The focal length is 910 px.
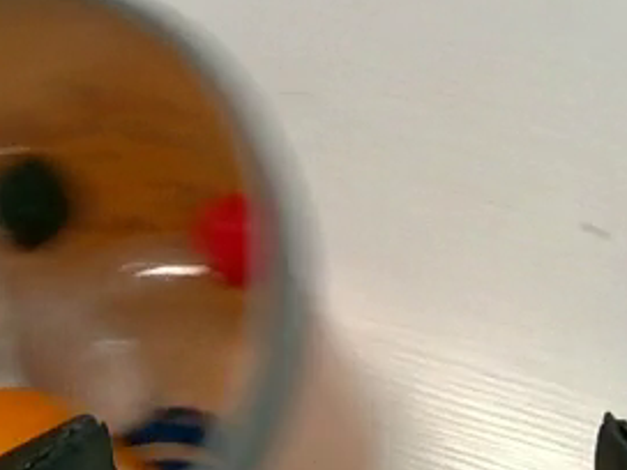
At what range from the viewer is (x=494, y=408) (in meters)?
0.469

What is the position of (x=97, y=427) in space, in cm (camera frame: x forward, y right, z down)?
(14.6, -3.5, 3.1)

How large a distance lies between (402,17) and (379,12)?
0.016m

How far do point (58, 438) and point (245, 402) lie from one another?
0.420 ft

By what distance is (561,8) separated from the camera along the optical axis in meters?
0.568

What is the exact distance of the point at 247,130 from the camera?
0.286m

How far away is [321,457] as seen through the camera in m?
0.438

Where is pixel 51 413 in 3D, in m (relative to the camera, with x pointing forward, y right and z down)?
(0.310, -0.089, 0.061)

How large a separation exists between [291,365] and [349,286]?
246 millimetres

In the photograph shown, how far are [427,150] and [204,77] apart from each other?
0.269 metres

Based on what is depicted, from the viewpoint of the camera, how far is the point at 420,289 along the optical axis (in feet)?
1.667

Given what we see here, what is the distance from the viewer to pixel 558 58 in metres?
0.554

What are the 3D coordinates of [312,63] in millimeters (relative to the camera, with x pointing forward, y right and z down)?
(591, 0, -107)

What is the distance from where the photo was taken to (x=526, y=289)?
0.494 metres

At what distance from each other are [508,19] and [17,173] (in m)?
0.323

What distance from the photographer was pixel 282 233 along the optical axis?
277 millimetres

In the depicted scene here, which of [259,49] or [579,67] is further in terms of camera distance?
[259,49]

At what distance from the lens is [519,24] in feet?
1.871
